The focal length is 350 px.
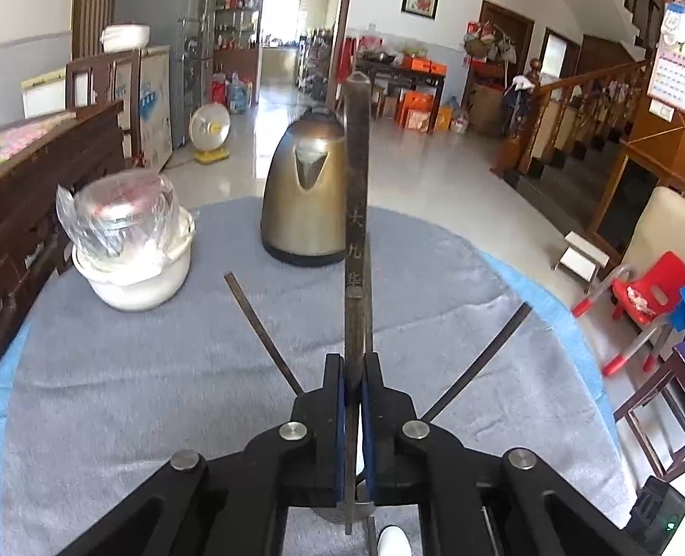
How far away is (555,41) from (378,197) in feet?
15.118

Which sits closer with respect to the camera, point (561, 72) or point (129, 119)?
point (129, 119)

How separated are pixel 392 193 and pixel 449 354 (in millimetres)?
1974

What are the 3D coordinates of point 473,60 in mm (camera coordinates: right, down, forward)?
(1811, -3023, 3853)

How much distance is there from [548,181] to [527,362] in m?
2.788

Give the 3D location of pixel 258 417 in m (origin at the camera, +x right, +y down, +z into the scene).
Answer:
(-0.086, 0.144, 0.328)

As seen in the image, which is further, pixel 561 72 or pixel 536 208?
pixel 561 72

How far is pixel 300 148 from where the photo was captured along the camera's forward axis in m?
0.438

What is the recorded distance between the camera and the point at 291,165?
450mm

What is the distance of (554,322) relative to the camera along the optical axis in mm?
475

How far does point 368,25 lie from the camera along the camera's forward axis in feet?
11.387

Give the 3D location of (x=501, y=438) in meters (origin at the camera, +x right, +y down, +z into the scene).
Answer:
(0.181, 0.184, 0.334)

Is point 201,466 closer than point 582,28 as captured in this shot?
Yes

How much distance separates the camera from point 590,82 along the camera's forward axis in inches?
86.70

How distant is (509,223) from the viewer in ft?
7.151

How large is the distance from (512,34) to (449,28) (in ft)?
3.426

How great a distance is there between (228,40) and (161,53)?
7.282ft

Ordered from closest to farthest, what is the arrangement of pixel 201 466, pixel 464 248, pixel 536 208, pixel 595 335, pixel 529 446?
pixel 201 466 → pixel 529 446 → pixel 464 248 → pixel 595 335 → pixel 536 208

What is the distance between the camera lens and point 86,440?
0.848ft

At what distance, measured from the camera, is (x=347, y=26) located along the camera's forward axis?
11.335 feet

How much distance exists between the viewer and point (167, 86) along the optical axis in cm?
193.4

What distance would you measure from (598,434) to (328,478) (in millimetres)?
451

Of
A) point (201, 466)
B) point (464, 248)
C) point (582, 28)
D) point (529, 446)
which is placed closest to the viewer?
point (201, 466)
